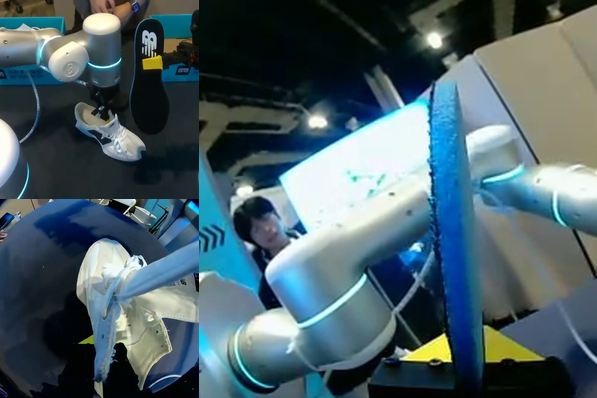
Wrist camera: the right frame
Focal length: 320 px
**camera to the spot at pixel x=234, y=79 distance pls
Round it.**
About 430 cm.

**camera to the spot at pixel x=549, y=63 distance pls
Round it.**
About 168 cm.

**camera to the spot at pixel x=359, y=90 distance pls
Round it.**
About 570 cm.

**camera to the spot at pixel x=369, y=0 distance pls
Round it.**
About 405 cm.

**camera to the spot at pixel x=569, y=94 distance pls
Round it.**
About 167 cm.

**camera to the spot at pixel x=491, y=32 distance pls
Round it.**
About 482 cm.

